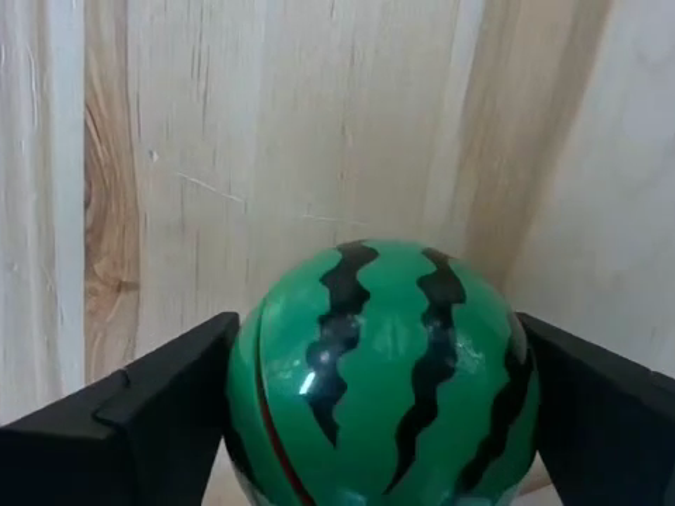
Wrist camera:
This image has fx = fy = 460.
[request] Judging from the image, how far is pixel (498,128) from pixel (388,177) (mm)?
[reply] 30
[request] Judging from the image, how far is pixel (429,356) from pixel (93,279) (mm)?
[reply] 98
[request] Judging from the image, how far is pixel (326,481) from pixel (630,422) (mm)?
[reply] 47
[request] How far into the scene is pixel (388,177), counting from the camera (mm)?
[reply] 117
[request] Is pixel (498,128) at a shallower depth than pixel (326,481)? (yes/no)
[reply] no
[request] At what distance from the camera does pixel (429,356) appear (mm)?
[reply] 71
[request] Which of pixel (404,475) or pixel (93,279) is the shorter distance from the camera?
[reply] pixel (404,475)
